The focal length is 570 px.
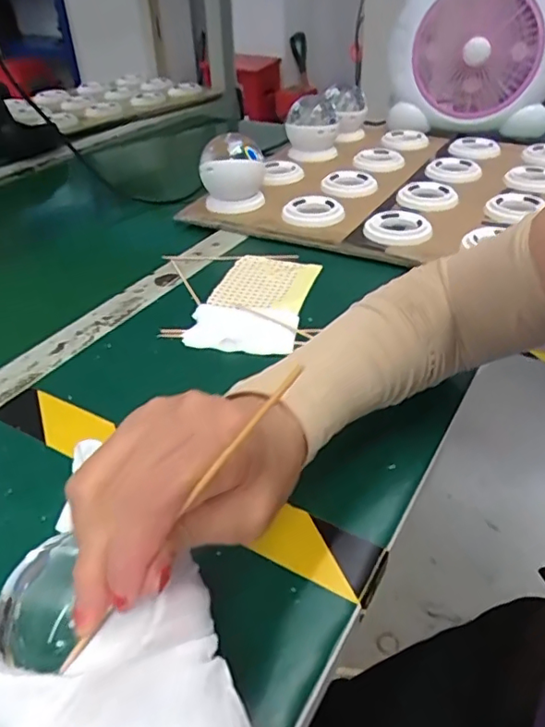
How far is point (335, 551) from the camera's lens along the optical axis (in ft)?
1.071

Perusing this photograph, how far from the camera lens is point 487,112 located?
97.8 centimetres

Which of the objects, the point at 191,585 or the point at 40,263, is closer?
the point at 191,585

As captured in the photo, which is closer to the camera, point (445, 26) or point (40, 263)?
point (40, 263)

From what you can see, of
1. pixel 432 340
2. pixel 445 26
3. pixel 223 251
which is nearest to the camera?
pixel 432 340

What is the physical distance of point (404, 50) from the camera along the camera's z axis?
3.047 feet

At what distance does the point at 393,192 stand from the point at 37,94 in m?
1.148

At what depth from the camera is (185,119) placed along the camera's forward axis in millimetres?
1360

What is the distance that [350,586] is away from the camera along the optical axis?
1.009 ft

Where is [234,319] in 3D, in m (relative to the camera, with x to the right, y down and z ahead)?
(-0.035, -0.040, 0.517)

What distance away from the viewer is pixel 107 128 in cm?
117.5

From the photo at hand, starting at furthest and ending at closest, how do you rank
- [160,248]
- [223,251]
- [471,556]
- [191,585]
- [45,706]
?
[471,556]
[160,248]
[223,251]
[191,585]
[45,706]

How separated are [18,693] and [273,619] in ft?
0.432

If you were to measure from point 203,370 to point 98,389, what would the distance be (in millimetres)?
85

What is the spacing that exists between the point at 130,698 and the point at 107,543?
0.054 meters

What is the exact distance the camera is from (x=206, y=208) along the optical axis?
2.373ft

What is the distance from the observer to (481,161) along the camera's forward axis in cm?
84.0

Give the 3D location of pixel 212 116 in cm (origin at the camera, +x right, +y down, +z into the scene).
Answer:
(-14.7, -60.8, 141.2)

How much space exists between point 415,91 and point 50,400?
824 millimetres

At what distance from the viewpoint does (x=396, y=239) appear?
621 millimetres

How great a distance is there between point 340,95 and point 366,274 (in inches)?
18.31

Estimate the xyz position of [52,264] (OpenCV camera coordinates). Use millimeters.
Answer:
(-333, -148, 867)
